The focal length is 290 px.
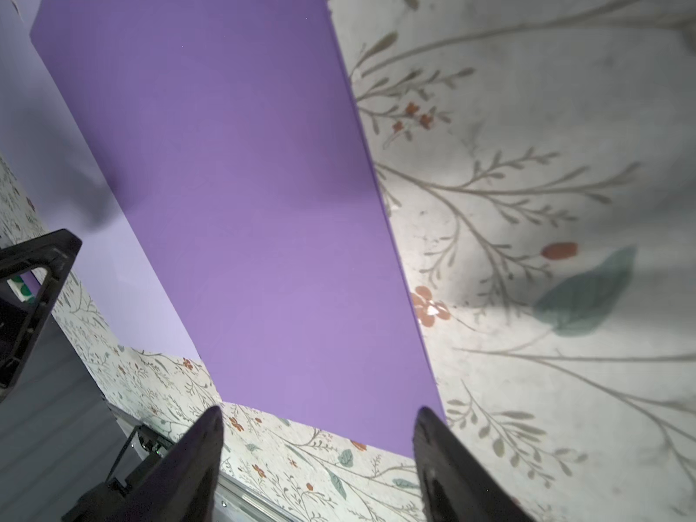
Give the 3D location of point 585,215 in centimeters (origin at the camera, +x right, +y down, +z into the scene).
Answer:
(6.7, -1.2, 8.9)

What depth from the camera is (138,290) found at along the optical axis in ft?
0.871

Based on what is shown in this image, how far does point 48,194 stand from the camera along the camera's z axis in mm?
277

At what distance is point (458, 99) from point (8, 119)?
0.404m

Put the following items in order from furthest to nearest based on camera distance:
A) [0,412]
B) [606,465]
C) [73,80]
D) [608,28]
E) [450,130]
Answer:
[0,412] > [73,80] > [606,465] > [450,130] > [608,28]

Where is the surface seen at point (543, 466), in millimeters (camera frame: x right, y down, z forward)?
(81, 80, 133)

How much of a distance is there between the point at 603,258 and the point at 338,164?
0.291ft

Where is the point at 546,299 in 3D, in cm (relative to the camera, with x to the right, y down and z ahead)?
(6.5, 1.2, 10.4)

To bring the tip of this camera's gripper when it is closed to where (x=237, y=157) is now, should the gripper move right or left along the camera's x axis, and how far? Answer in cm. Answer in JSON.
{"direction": "left", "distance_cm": 4.6}

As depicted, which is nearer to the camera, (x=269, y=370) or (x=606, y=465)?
(x=606, y=465)

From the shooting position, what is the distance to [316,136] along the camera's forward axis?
0.115m

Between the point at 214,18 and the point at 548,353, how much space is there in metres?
0.175

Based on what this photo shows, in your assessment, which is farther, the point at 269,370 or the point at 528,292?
the point at 269,370

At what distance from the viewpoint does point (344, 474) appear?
0.718 ft

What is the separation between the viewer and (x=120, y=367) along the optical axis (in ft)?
1.393

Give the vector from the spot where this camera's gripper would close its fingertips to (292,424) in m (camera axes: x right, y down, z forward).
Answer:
(-0.036, 0.070, 0.131)

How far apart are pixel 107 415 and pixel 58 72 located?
2.470 feet

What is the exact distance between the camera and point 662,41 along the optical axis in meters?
0.070

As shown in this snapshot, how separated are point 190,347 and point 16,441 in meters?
0.612

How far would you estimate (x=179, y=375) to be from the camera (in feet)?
1.005

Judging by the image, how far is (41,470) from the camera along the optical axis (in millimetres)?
544

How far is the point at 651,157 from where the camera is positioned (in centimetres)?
7.9

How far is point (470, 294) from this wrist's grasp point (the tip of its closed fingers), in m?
0.068

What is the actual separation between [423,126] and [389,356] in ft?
0.323

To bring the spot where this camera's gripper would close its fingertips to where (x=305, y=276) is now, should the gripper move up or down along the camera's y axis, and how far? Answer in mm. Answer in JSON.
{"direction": "up", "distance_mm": 42}

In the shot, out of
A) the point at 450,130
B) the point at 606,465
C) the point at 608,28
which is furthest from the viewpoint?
the point at 606,465

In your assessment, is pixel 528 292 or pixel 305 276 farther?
pixel 305 276
